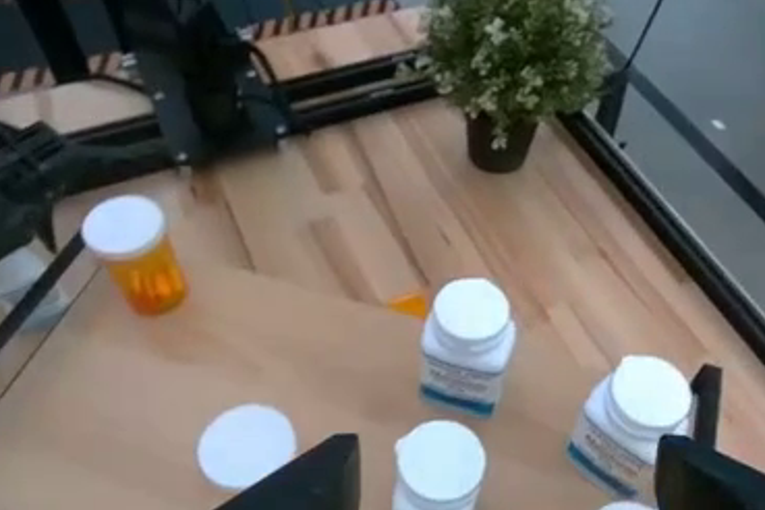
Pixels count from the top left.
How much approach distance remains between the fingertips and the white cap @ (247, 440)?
18.5 centimeters
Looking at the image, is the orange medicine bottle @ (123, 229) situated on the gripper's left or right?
Left
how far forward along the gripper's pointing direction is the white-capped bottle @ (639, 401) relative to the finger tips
19.7 centimeters
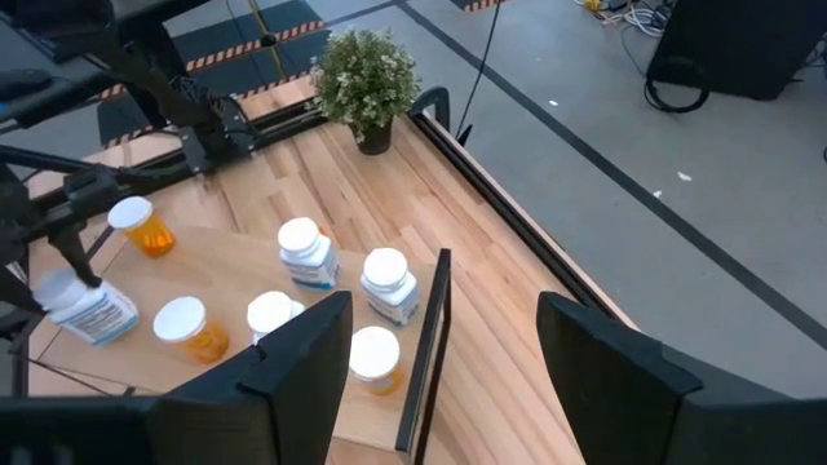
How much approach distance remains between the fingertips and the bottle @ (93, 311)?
25.3 centimeters
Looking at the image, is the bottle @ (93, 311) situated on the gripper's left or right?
Left
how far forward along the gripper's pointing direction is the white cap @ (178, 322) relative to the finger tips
22.9 centimeters
